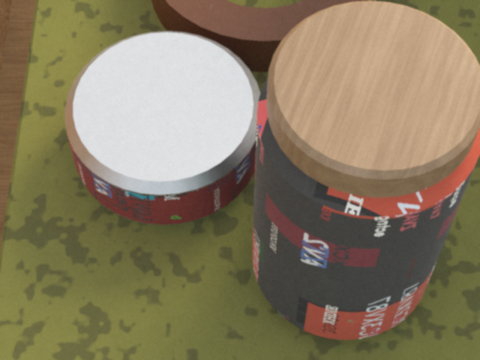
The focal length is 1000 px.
Question: Could you work out the distance between the surface at (198,118) and the can seen at (163,127)?
Answer: 1.5 cm

Question: Could you work out the distance between the surface at (311,290) and the jar seen at (361,164)?
[1] 4.4 cm
[2] 2.3 cm
[3] 8.6 cm
Answer: 3

Question: Could you work out the distance between the surface at (346,319) and the surface at (286,22)?
[1] 8.4 cm
[2] 26.8 cm
[3] 15.0 cm
[4] 4.7 cm
Answer: 3

Question: Could you work out the distance between the surface at (236,31) and the surface at (331,58)?
[1] 21.3 cm
[2] 14.7 cm
[3] 10.2 cm
[4] 30.7 cm
Answer: 2

Question: Is the camera closer to the can seen at (163,127) than to the jar seen at (361,164)?
[1] Yes
[2] No
Answer: 2

Question: which is deeper the surface at (286,22) or the surface at (311,290)
[1] the surface at (311,290)
[2] the surface at (286,22)
Answer: 2

Question: In this picture, how far from the camera is the surface at (346,319)?
[1] 38.4 cm
[2] 67.7 cm
Answer: 1

